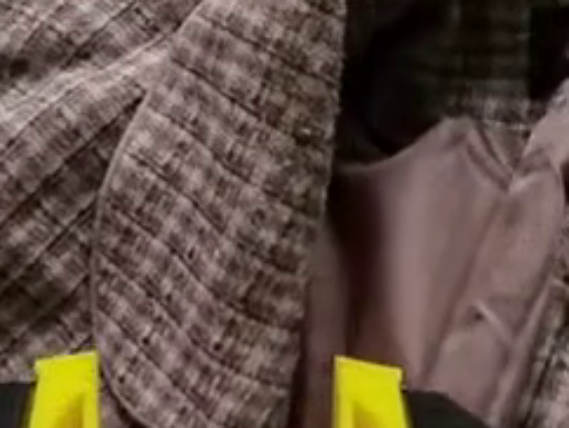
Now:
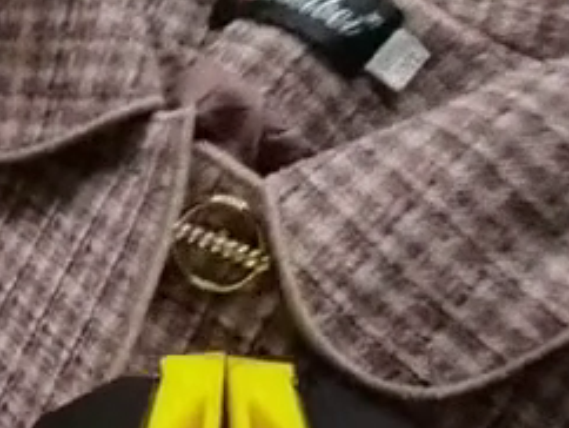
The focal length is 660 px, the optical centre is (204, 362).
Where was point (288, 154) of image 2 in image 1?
out of view
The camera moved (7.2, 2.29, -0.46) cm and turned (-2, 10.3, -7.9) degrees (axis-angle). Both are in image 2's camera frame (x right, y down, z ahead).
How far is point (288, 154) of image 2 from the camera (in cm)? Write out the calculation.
Same point in image 1: out of view, so can't triangulate
Estimated depth ≈ 17.0 cm
